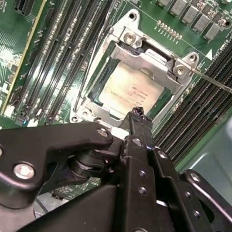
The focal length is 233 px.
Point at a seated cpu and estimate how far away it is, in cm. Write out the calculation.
Location: (129, 93)
Edges: (108, 80), (150, 108)
Span in the image = √((150 − 108)² + (108 − 80)²) = 50 px
True span ≈ 4.2 cm
Depth = focal length × true span ÷ span in the image = 233 × 4.2 ÷ 50 = 19.6 cm
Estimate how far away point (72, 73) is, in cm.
18.2
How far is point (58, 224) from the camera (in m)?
0.063
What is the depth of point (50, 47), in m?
0.170
